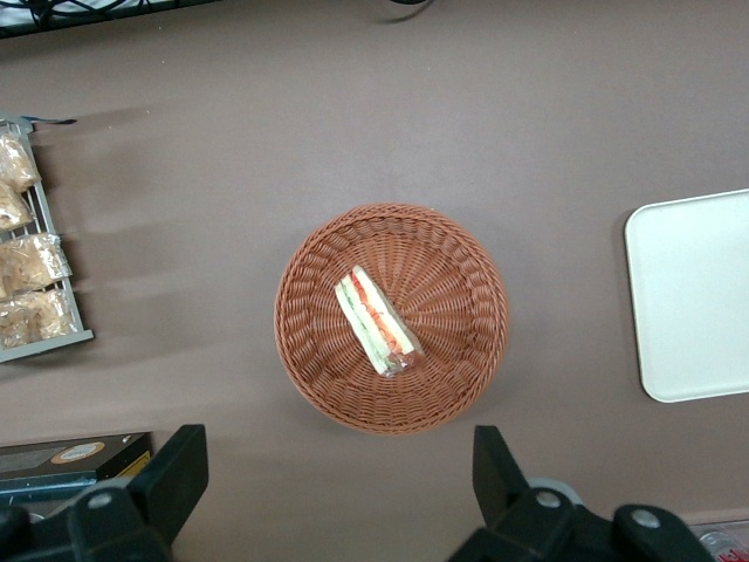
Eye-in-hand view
### How far to the left or right of where the gripper is pointing is the round reddish-brown wicker basket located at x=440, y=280?
4 inches right

### Could you estimate how far the round reddish-brown wicker basket is from the camera?
about 23 inches

